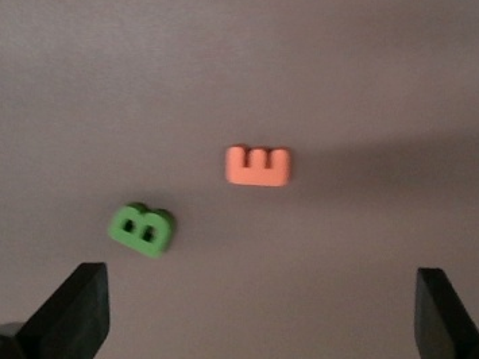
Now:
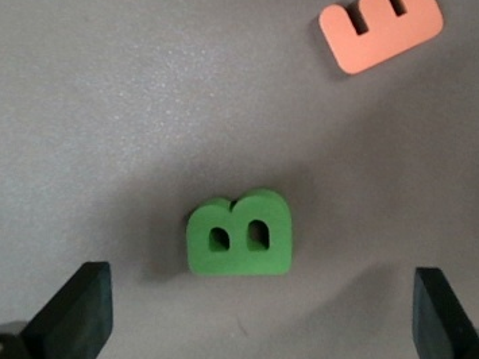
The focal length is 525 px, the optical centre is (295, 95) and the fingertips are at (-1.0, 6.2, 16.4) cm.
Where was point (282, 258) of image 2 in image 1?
[155, 251]
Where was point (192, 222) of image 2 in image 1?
[120, 210]
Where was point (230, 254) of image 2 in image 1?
[131, 235]
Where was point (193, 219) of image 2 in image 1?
[121, 209]
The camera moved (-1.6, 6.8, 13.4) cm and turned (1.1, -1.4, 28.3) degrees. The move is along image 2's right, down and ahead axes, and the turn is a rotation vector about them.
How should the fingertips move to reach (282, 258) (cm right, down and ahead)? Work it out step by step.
Same point in image 1: (155, 251)
Lens distortion: small
Without the rotation = (155, 251) rotated by (-1.1, 1.4, -28.3) degrees = (260, 306)
Parallax in y = 306 − 258 = 48 px
Pixels from centre = 306 − 95 = 211 px
Depth = (focal length × move down − pixels from centre × move ahead) / parallax = (525 × 6.8 − 211 × 13.4) / 48 = (3570 − 2827.4) / 48 = 742.6 / 48 = 15.5 cm
Right of the camera = (x − centre x) × depth / focal length = (282 − 295) × 15.5 / 525 = -0.4 cm
Down from the camera = (y − centre y) × depth / focal length = (258 − 95) × 15.5 / 525 = 4.8 cm
From the fingertips = (right, down, depth) − fingertips = (-0.4, 4.8, 15.5) − (-1.0, 6.2, 16.4) = (0.6, -1.4, -0.9) cm
Is that point where the fingertips would close? maybe
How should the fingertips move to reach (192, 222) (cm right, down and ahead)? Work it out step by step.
Same point in image 1: (120, 210)
Lens distortion: small
Without the rotation = (120, 210) rotated by (-1.1, 1.4, -28.3) degrees = (210, 286)
Parallax in y = 286 − 222 = 64 px
Pixels from centre = 286 − 95 = 191 px
Depth = (focal length × move down − pixels from centre × move ahead) / parallax = (525 × 6.8 − 191 × 13.4) / 64 = (3570 − 2559.4) / 64 = 1010.6 / 64 = 15.8 cm
Right of the camera = (x − centre x) × depth / focal length = (192 − 295) × 15.8 / 525 = -3.1 cm
Down from the camera = (y − centre y) × depth / focal length = (222 − 95) × 15.8 / 525 = 3.8 cm
From the fingertips = (right, down, depth) − fingertips = (-3.1, 3.8, 15.8) − (-1.0, 6.2, 16.4) = (-2.1, -2.4, -0.6) cm
Is that point where the fingertips would close? no
